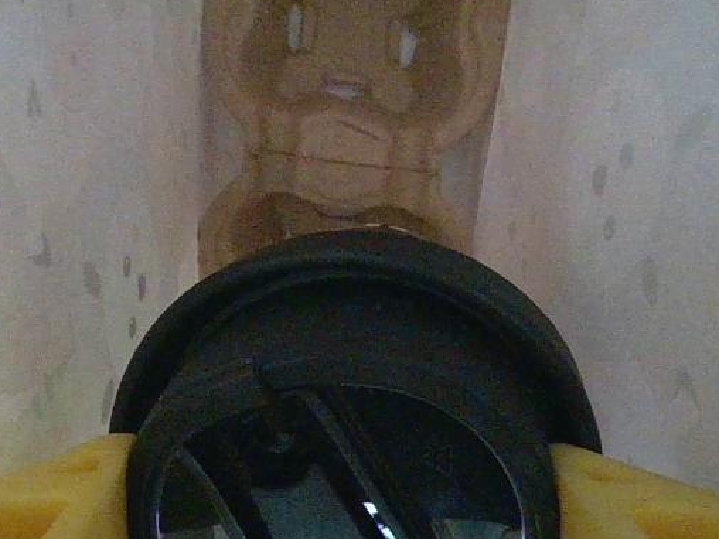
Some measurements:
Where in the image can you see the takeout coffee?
<343, 345>
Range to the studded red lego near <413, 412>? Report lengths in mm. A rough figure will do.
can't see any studded red lego
